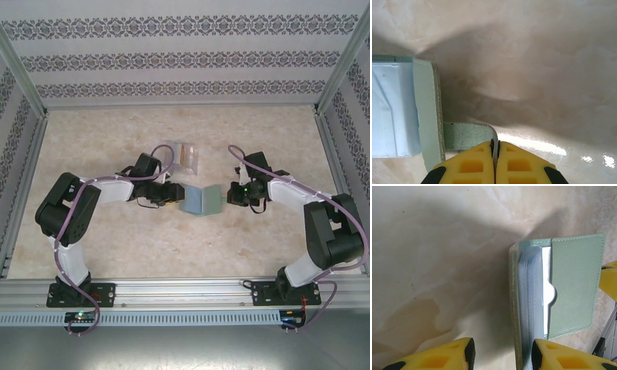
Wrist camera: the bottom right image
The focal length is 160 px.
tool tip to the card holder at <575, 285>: 0.096 metres.
